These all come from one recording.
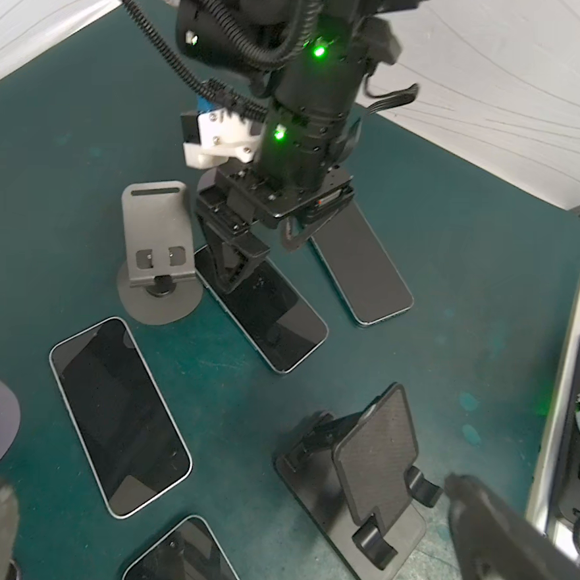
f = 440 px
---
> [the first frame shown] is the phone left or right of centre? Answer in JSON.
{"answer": "left"}
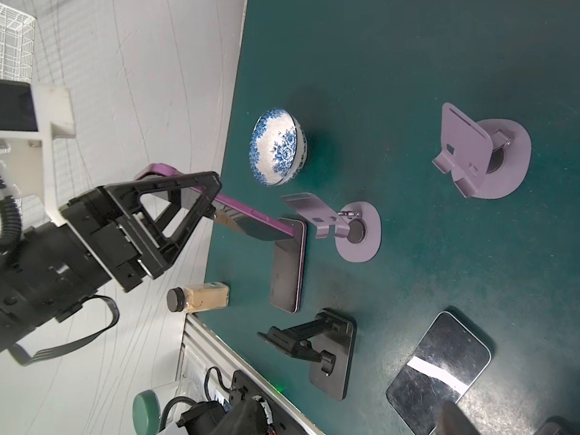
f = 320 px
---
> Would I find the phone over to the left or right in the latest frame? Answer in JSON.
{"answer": "right"}
